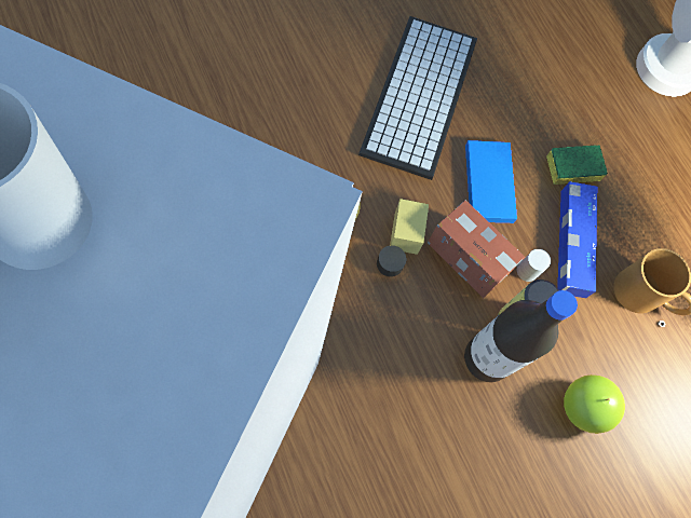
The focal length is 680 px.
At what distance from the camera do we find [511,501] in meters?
0.983

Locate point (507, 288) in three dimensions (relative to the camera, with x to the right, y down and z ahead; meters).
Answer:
(0.260, 0.047, 1.094)

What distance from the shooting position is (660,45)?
124.4cm

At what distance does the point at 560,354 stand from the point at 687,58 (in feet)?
1.871

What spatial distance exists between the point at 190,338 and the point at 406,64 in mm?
899

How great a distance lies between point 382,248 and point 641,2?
735 mm

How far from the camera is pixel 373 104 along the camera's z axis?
118.9 cm

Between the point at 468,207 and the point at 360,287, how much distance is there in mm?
208

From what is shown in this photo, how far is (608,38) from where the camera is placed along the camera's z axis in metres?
1.283

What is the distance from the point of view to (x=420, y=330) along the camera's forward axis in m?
1.058

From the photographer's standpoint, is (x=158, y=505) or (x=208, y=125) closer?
(x=158, y=505)

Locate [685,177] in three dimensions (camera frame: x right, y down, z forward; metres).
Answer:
(0.593, -0.142, 1.194)

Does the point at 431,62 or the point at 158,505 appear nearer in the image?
the point at 158,505

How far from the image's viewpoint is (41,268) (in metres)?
0.425

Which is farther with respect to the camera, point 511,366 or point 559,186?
point 559,186

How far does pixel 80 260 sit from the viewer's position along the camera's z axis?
1.412 ft

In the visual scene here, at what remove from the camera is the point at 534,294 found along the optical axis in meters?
0.951
